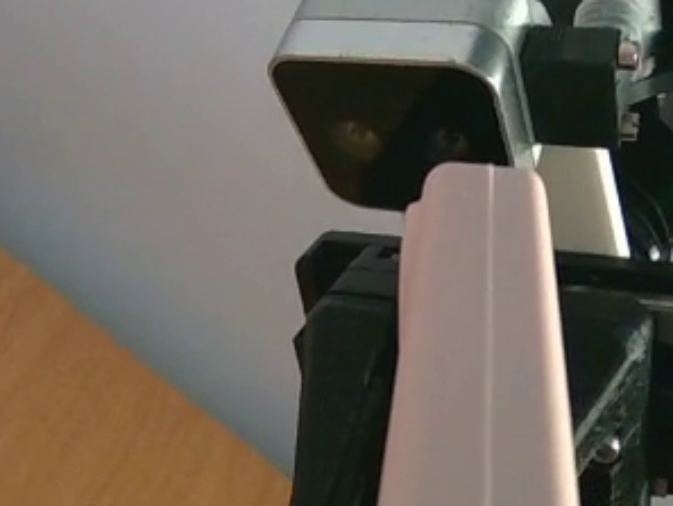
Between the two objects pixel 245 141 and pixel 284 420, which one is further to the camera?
pixel 284 420

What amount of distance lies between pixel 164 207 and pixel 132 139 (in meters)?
0.053

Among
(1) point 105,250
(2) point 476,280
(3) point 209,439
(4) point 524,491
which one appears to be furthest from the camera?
(1) point 105,250

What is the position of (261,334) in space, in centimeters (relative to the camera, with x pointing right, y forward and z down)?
(-5.6, 69.5, 6.3)

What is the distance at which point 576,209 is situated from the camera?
0.179 m

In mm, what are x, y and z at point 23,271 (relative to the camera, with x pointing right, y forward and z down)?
(-205, 624, 13)

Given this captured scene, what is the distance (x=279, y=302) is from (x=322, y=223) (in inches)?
2.79

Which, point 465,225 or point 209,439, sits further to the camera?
point 209,439

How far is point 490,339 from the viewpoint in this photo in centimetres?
8.4

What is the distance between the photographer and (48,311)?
24.09 inches

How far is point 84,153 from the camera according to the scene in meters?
0.676

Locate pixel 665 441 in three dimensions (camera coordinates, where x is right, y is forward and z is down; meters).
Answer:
(0.069, 0.178, 0.040)

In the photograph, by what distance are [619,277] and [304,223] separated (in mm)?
498

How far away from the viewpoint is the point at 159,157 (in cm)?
67.0

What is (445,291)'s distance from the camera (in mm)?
90

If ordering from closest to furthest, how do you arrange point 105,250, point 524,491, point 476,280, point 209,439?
1. point 524,491
2. point 476,280
3. point 209,439
4. point 105,250

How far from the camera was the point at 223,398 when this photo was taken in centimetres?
71.3

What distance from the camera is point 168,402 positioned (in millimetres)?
634

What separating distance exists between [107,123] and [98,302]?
0.136 m

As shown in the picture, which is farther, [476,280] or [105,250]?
[105,250]

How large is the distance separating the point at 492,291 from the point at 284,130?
0.573 metres

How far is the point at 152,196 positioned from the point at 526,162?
21.22 inches

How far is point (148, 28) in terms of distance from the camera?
0.647 metres
